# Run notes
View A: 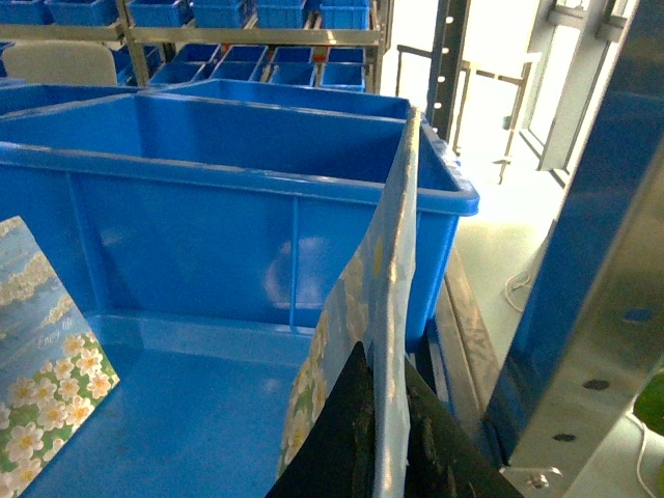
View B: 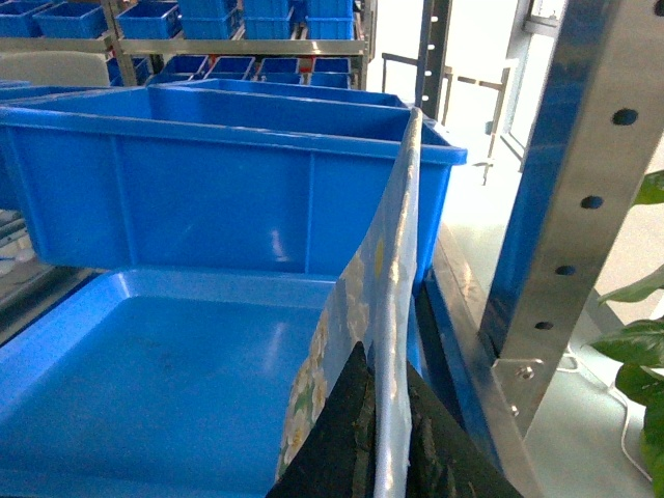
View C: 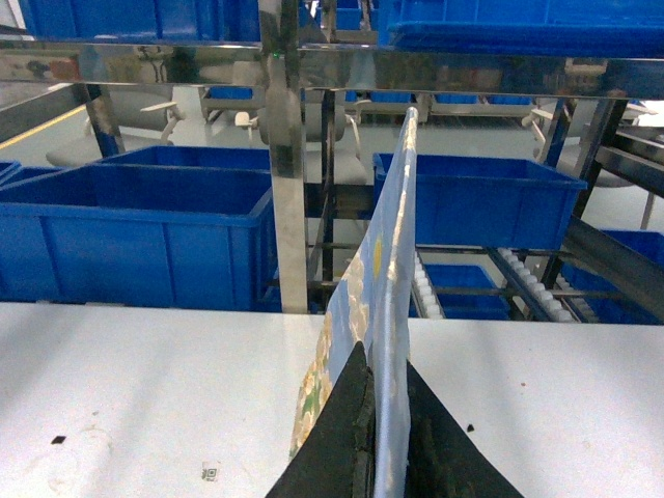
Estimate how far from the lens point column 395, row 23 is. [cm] 39.4
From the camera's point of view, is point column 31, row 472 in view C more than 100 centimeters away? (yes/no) no
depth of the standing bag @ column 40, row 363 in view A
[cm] 28.8
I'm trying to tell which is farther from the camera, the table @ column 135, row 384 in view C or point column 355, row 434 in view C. table @ column 135, row 384 in view C
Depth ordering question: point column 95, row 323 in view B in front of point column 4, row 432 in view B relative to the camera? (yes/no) no
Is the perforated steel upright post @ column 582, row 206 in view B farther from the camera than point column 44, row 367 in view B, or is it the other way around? point column 44, row 367 in view B
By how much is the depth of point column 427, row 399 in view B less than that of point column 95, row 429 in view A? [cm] 23.8
